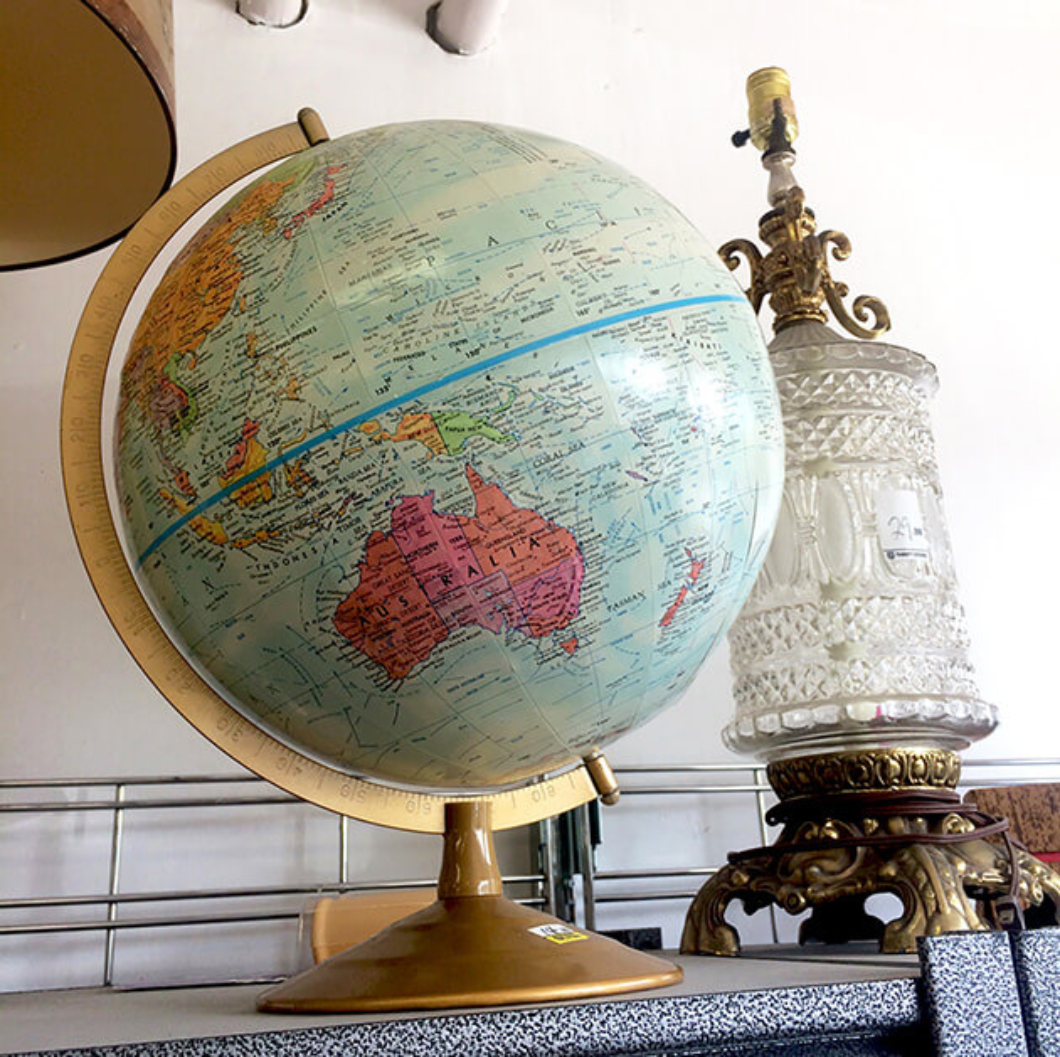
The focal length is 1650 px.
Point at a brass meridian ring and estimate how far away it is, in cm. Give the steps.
Position in the image: (125, 584)
Endpoints: (110, 261), (352, 817)
Size in the image = sqrt((352 - 110)**2 + (817 - 261)**2) = 606 px
True size ~ 29.5 cm
Depth = focal length * true size / size in the image = 1650 * 29.5 / 606 = 80.3 cm
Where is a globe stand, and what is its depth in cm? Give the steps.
Position in the image: (471, 884)
Endpoints: (101, 278), (498, 998)
Size in the image = sqrt((498 - 101)**2 + (998 - 278)**2) = 822 px
True size ~ 39.1 cm
Depth = focal length * true size / size in the image = 1650 * 39.1 / 822 = 78.5 cm
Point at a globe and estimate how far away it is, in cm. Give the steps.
Position in the image: (448, 455)
Endpoints: (418, 127), (478, 788)
Size in the image = sqrt((478 - 418)**2 + (788 - 127)**2) = 664 px
True size ~ 28.6 cm
Depth = focal length * true size / size in the image = 1650 * 28.6 / 664 = 71.1 cm
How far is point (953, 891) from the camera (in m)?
0.860
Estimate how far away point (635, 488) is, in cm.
70.5
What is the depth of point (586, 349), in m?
0.703
